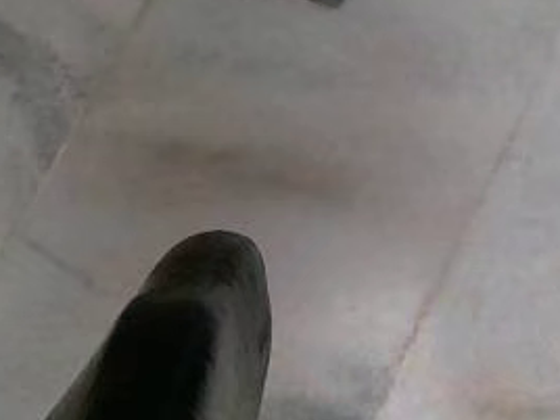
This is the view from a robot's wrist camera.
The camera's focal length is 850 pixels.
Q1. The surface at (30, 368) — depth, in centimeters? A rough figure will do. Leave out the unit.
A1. 67

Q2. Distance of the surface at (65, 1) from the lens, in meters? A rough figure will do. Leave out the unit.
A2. 0.72

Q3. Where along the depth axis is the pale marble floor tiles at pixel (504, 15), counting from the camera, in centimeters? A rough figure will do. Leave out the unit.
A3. 69

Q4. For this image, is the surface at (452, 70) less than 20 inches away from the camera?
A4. No

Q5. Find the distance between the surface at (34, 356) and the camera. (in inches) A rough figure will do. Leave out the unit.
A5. 27

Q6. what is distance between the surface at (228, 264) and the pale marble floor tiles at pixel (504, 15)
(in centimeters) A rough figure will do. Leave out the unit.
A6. 66

